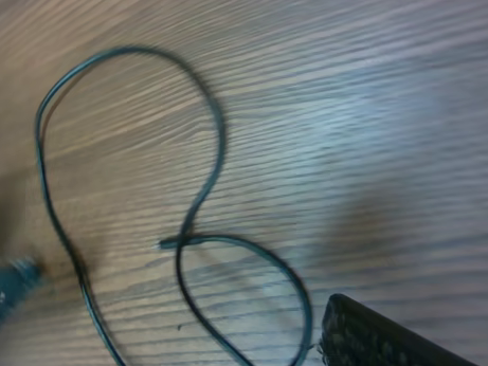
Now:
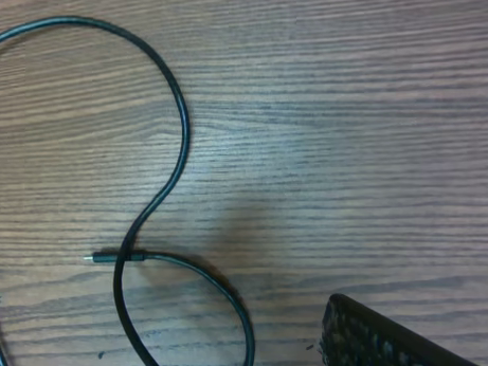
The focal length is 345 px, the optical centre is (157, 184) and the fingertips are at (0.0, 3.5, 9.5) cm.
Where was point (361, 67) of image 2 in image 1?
[383, 28]
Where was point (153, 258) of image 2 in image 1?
[209, 240]
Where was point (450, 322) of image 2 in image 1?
out of view
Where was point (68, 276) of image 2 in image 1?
[144, 263]
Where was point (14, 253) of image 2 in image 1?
[101, 249]
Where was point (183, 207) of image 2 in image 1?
[229, 193]
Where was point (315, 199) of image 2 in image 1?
[353, 167]
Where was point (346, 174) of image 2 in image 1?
[381, 138]
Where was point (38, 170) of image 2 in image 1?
[109, 180]
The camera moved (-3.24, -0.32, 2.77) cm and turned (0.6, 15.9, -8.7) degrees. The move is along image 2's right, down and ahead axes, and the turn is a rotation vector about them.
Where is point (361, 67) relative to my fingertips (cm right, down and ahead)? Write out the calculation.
Same point in image 1: (383, 28)
Lens distortion: small
Without the rotation = (383, 28) rotated by (-0.6, -15.9, 8.7) degrees = (281, 77)
Shift in x = 281 - 361 = -80 px
Pixels from centre = 281 - 157 = 124 px
Depth = (focal length * move right - pixels from centre * move ahead) / shift = (345 * (-3.24) - 124 * 2.77) / (-80) = (-1117.8 - 343.48) / (-80) = -1461.28 / (-80) = 18.3 cm
Right of the camera ~ 11.0 cm
Down from the camera ~ -6.3 cm
Offset = (right, down, depth) - fingertips = (11.0, -6.3, 18.3) - (0.0, 3.5, 9.5) = (11.0, -9.8, 8.8) cm
Between the fingers? no
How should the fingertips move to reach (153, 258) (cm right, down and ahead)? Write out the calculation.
Same point in image 1: (209, 240)
Lens distortion: small
Without the rotation = (209, 240) rotated by (-0.6, -15.9, 8.7) degrees = (104, 244)
Shift in x = 104 - 153 = -49 px
Pixels from centre = 104 - 157 = -53 px
Depth = (focal length * move right - pixels from centre * move ahead) / shift = (345 * (-3.24) - (-53) * 2.77) / (-49) = (-1117.8 - (-146.81)) / (-49) = -970.99 / (-49) = 19.8 cm
Right of the camera = (x - centre x) * depth / focal length = (153 - 157) * 19.8 / 345 = -0.2 cm
Down from the camera = (y - centre y) * depth / focal length = (258 - 184) * 19.8 / 345 = 4.2 cm
Offset = (right, down, depth) - fingertips = (-0.2, 4.2, 19.8) - (0.0, 3.5, 9.5) = (-0.2, 0.7, 10.3) cm
Between the fingers? no
